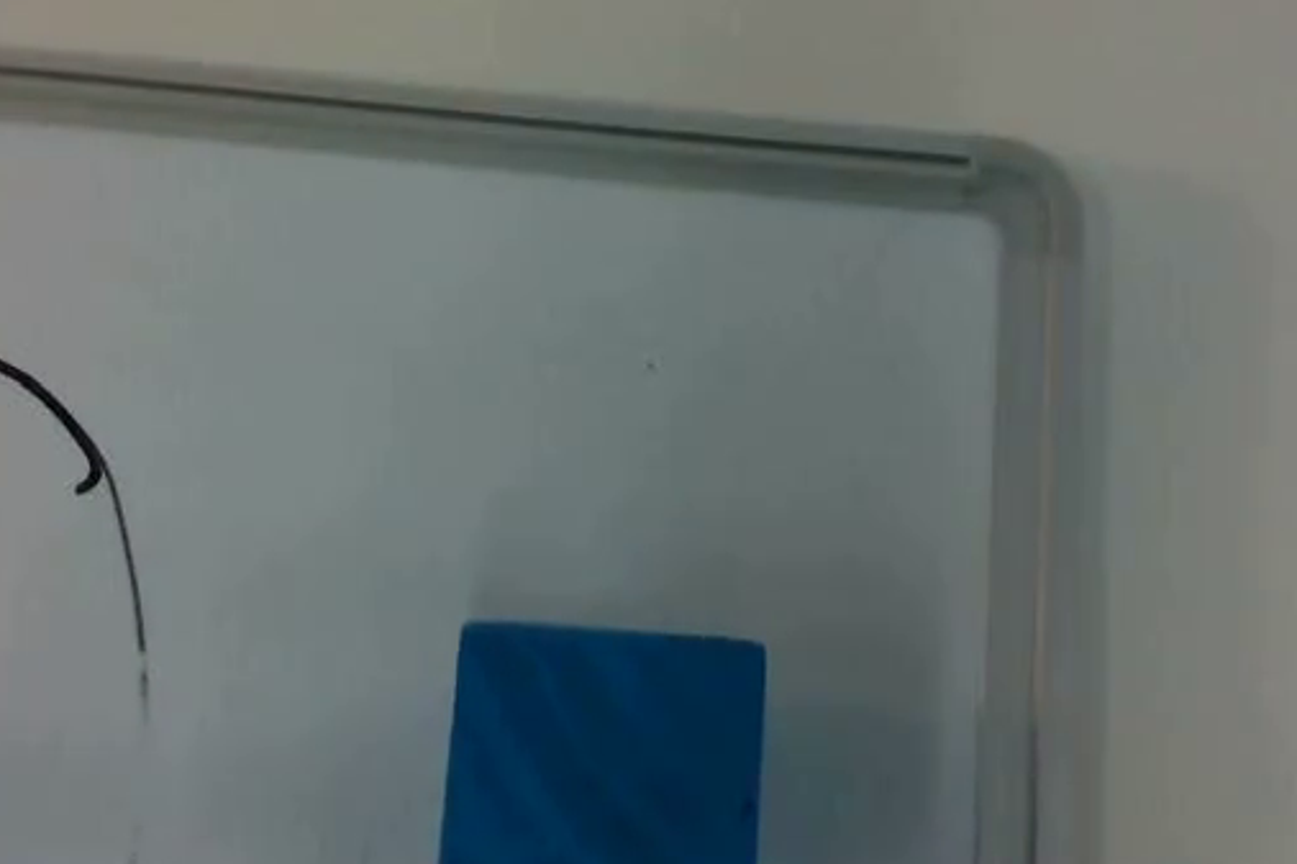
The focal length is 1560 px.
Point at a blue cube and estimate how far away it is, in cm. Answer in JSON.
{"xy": [603, 790], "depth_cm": 24.1}
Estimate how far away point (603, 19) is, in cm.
33.8
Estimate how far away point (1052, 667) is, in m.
0.300
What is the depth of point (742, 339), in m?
0.315
